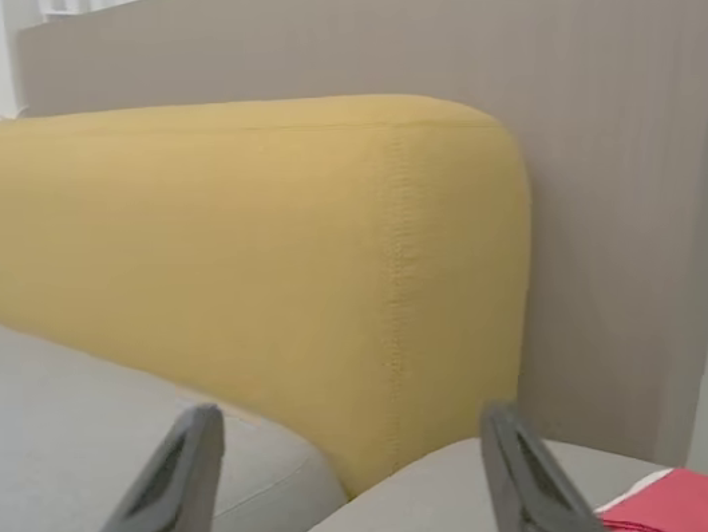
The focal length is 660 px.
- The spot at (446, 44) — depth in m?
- 0.927 metres
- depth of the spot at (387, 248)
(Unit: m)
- 0.658 metres
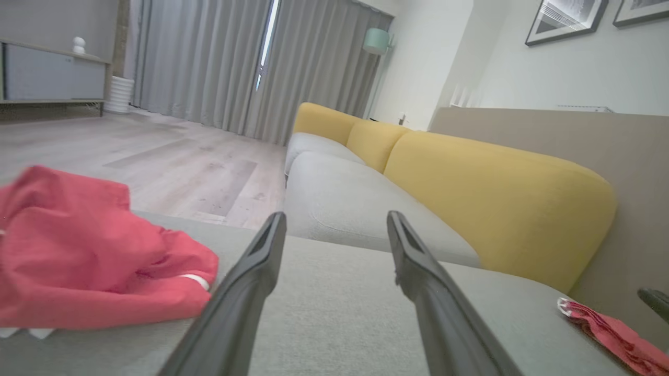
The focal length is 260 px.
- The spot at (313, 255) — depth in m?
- 0.402 metres
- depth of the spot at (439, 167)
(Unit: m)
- 1.164 metres
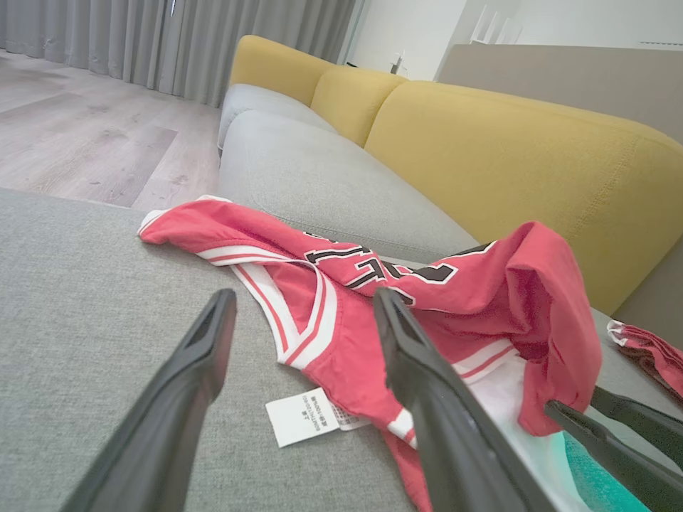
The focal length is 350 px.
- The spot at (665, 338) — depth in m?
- 0.783 metres
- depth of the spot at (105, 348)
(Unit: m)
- 0.174 metres
